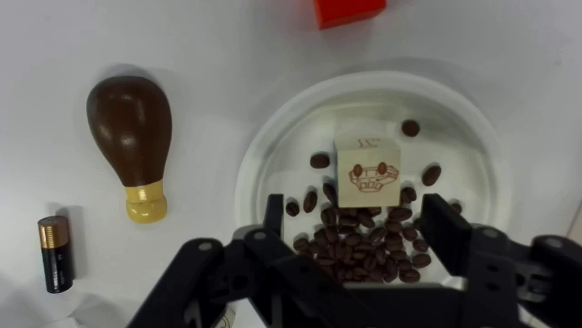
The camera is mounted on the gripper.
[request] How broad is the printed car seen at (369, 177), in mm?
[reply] 12 mm.
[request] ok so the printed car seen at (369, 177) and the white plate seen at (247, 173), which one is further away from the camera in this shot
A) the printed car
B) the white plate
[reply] B)
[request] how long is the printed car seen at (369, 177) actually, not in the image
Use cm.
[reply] 2.3 cm.
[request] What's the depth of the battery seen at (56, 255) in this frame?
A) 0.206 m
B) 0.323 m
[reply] A)
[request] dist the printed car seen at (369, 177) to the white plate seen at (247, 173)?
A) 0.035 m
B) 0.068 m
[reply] B)
